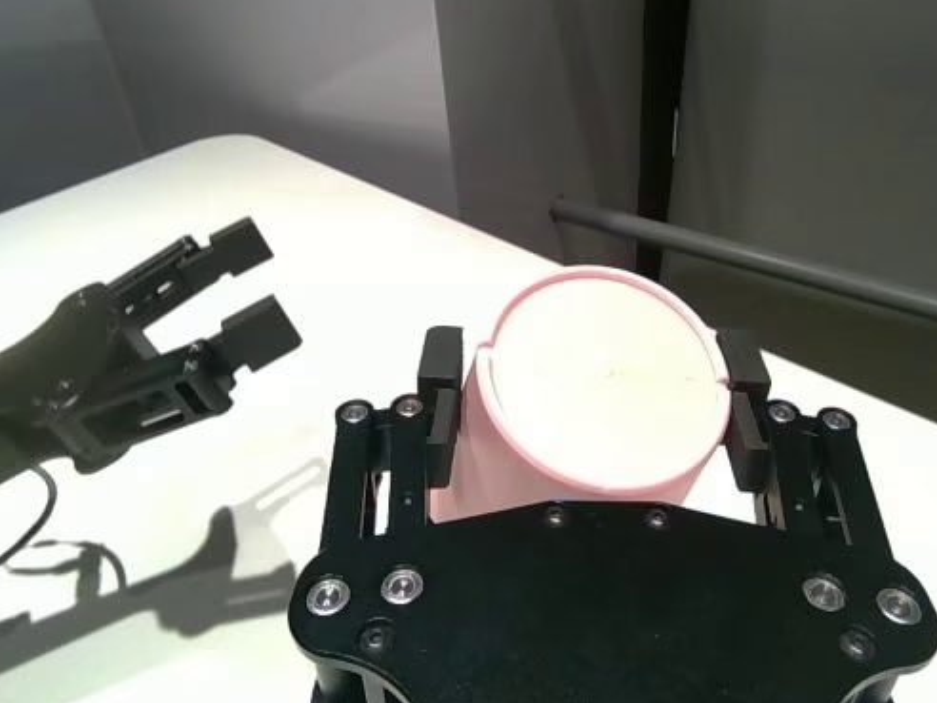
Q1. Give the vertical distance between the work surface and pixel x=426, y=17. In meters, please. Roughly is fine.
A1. 0.13 m.

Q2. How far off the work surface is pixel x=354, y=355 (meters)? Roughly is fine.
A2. 0.00 m.

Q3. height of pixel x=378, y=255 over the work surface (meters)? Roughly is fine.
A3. 0.00 m.

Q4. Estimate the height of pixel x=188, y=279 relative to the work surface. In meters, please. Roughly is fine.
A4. 0.12 m.

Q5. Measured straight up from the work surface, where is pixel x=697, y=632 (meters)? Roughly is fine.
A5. 0.19 m.

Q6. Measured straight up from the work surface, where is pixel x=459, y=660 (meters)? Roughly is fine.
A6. 0.19 m.

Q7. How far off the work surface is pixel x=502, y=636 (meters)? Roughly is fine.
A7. 0.19 m.

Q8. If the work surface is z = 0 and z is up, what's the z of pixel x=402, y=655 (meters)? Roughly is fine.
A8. 0.19 m.

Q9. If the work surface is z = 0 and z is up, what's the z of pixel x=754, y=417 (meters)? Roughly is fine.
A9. 0.17 m.

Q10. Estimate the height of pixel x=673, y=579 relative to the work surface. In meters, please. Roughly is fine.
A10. 0.19 m.

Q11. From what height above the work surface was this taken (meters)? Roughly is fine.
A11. 0.29 m.

